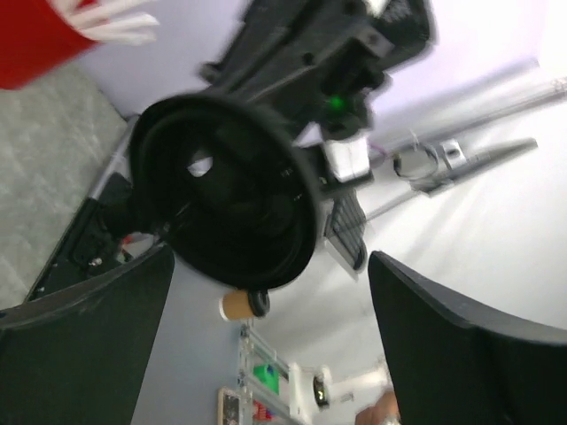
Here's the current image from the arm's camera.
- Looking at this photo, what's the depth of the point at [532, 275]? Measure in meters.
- 1.313 m
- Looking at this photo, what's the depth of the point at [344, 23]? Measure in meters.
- 0.177 m
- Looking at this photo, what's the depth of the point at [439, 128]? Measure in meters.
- 0.802 m
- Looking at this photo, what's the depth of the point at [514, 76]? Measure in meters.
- 0.780 m
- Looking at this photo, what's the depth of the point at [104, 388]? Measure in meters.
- 0.095 m
